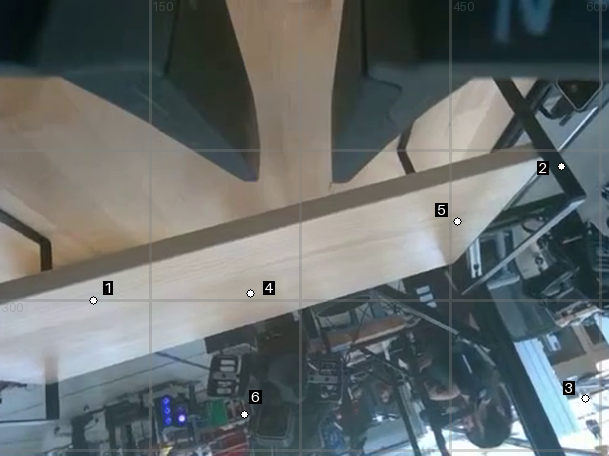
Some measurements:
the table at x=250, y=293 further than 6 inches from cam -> yes
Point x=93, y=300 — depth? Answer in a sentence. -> The camera depth at point x=93, y=300 is 9.7 inches.
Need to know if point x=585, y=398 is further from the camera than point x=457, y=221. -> yes
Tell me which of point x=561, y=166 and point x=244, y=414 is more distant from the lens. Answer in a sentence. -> For point x=561, y=166 versus point x=244, y=414, the deeper object is point x=244, y=414.
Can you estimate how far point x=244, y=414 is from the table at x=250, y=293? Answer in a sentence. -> The distance of the table at x=250, y=293 from point x=244, y=414 is about 14.3 inches.
